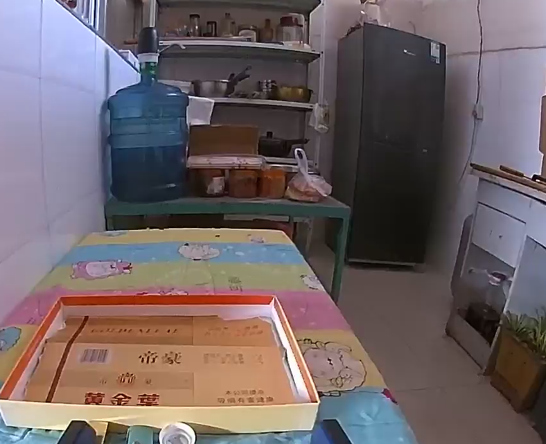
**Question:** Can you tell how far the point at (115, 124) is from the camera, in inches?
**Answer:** about 47.0 in

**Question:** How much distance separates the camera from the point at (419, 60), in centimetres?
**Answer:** about 212.1 cm

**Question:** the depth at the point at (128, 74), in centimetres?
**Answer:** about 159.4 cm

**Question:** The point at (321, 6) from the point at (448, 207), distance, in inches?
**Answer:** about 58.5 in

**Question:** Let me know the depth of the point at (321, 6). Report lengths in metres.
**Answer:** about 2.216 m

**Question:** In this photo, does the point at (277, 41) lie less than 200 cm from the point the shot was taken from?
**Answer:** no

